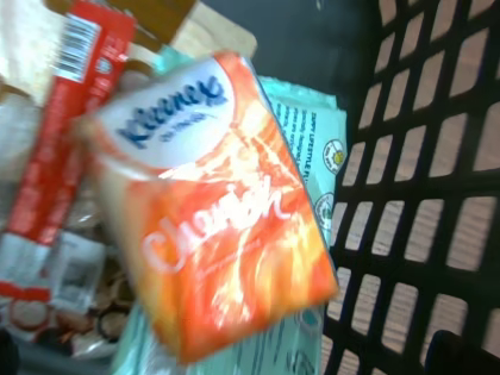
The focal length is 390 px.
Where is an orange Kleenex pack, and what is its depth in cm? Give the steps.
Pixel: (192, 168)
Endpoints: (152, 84), (261, 330)
Size in pixels = sqrt((261 - 152)^2 + (330 - 84)^2) = 269 px
True size: about 7.4 cm
Distance = focal length * true size / size in pixels = 390 * 7.4 / 269 = 10.7 cm
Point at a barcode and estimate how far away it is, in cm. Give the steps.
Pixel: (83, 30)
Endpoints: (62, 44), (91, 54)
Size in pixels = sqrt((91 - 62)^2 + (54 - 44)^2) = 31 px
True size: about 1.5 cm
Distance = focal length * true size / size in pixels = 390 * 1.5 / 31 = 18.9 cm
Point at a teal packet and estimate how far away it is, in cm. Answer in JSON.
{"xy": [260, 374], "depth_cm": 14.0}
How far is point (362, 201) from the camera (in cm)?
20.2
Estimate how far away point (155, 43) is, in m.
0.207
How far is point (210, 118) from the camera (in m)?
0.104
